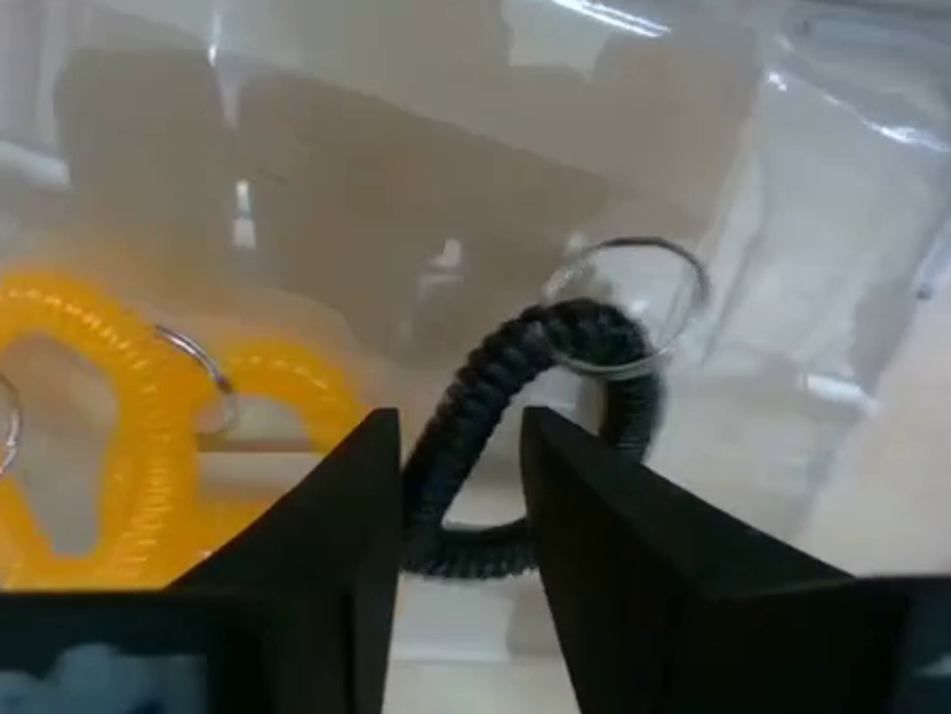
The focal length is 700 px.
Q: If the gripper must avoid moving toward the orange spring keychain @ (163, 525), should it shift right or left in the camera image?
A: right
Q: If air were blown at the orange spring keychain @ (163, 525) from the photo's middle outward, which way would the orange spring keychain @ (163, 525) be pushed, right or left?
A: left
